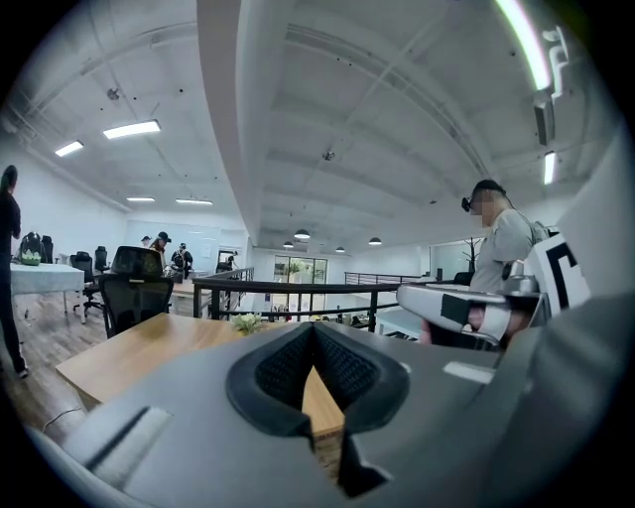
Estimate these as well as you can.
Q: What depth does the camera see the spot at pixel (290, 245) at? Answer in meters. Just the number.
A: 7.19
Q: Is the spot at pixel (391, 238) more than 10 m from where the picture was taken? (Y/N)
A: N
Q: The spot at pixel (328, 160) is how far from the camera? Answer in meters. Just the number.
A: 2.23
